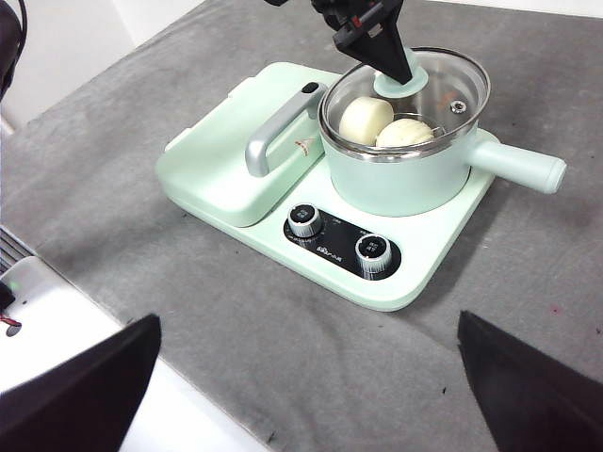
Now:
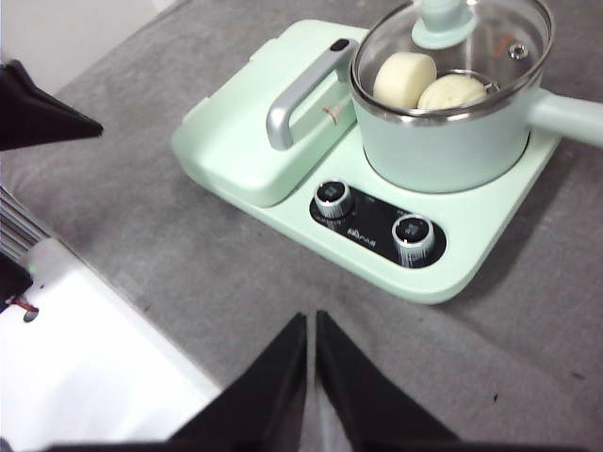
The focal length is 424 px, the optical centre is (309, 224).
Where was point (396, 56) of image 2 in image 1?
[358, 100]
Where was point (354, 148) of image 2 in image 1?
[323, 176]
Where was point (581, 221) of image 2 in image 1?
[514, 241]
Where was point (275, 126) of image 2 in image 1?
[253, 156]
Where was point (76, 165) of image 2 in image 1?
[57, 187]
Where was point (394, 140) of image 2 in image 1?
[357, 170]
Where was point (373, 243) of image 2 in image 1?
[339, 259]
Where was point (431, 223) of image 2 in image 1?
[389, 241]
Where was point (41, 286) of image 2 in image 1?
[24, 302]
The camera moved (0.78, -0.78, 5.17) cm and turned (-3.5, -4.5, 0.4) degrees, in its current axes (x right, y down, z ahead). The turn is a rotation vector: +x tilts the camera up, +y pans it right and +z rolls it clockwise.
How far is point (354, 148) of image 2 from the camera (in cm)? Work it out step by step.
Same point in image 1: (323, 176)
Lens distortion: small
Without the rotation = (323, 176) rotated by (3.5, 4.5, -0.4) degrees = (356, 149)
Parallax in x = 356 - 354 = 2 px, too small to triangulate
Depth ≈ 44.6 cm
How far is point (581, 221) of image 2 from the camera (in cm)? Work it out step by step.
Same point in image 1: (514, 241)
Lens distortion: small
Without the rotation = (514, 241) rotated by (3.5, 4.5, -0.4) degrees = (557, 214)
Parallax in x = 557 - 581 = -24 px
Pixels from centre = 557 - 309 = 248 px
Depth = (focal length × move right - pixels from centre × move ahead) / parallax = (424 × 0.78 - 248 × 5.17) / (-24) = (330.72 - 1282.16) / (-24) = -951.44 / (-24) = 39.6 cm
